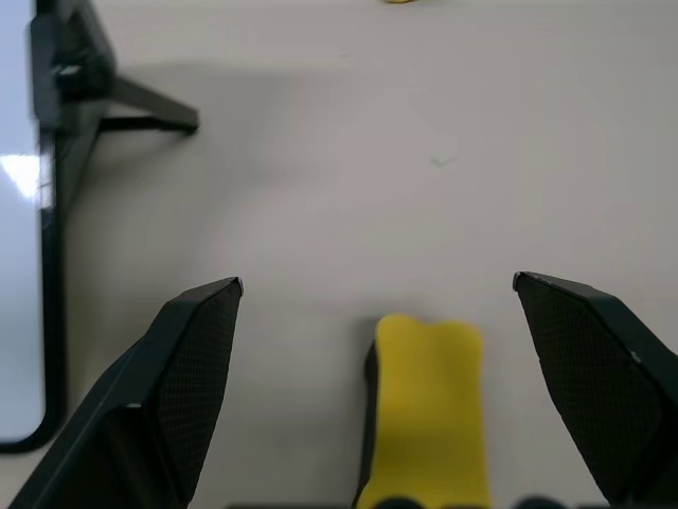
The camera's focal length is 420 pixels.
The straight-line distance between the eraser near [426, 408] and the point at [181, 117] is 146 millimeters.
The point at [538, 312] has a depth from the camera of 91 millimeters.
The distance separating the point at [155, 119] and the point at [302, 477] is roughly 161 millimeters.
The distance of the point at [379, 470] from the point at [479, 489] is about 27 millimeters.
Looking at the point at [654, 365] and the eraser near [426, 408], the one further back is the eraser near [426, 408].
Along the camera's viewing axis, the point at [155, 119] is 189 millimeters out.
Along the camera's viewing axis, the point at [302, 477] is 120 millimeters out.
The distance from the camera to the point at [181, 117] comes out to 174 millimeters.
